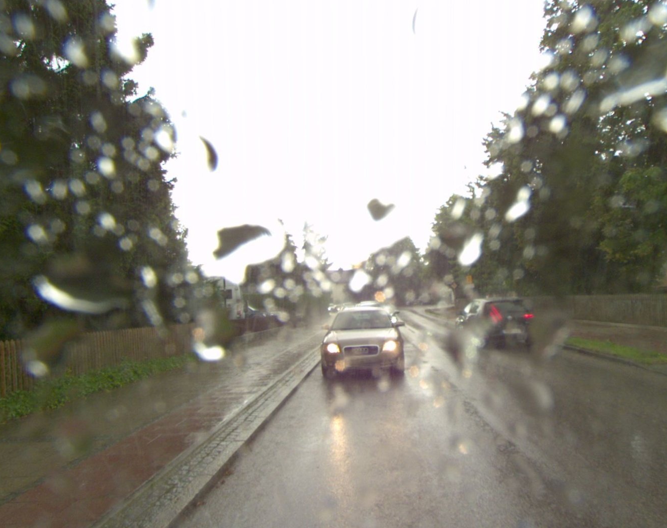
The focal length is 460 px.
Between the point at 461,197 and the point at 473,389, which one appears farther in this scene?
the point at 461,197

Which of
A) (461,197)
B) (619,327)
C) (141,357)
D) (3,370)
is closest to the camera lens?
(3,370)

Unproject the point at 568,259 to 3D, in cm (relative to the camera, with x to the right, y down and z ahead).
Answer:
(1035, -17, 1930)

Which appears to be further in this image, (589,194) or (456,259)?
(456,259)

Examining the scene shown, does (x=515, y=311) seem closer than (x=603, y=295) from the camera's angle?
Yes

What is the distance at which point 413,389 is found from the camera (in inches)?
323

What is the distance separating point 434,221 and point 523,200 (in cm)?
2719

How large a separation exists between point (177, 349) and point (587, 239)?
1553 centimetres

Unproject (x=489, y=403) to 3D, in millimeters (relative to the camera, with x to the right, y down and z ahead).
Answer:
(2477, 2189, 6855)

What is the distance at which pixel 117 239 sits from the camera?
8623 millimetres

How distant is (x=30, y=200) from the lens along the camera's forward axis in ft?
24.3

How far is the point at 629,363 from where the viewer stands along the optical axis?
28.9 feet

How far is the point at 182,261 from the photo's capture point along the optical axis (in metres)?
12.8

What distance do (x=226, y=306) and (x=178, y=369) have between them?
4.55 metres

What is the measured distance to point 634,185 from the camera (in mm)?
12783

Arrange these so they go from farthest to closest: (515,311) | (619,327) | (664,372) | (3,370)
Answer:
(619,327) > (515,311) > (664,372) > (3,370)

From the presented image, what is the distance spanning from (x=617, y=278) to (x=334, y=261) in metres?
33.2

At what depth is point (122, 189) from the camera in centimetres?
842

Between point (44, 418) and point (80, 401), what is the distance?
0.87 metres

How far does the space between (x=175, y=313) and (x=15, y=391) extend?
5770mm

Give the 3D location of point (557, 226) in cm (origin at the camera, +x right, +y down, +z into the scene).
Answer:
(977, -157, 1927)

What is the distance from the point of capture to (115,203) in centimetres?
853

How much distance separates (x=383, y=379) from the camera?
30.6ft
